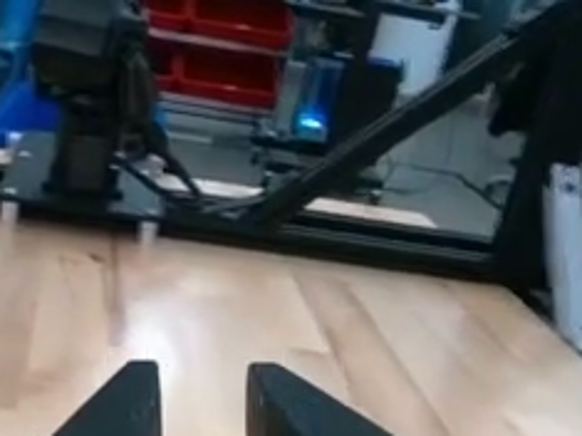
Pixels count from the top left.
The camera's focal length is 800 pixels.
Depth check: which is nearer the camera, point <570, 157> or point <568, 434>? point <568, 434>
Ranking point <221, 105> and point <139, 85> by distance from the camera, which comes out farther? point <221, 105>
What is the depth value of point <382, 380>? Use cm. No need to be exact. Just the number. 49
Range to point <177, 16>? Use cm. No need to be exact. Just the number. 385
Checking: how far is point <444, 38> from my camera right now? Use cm. No need to be exact. Just the number. 423
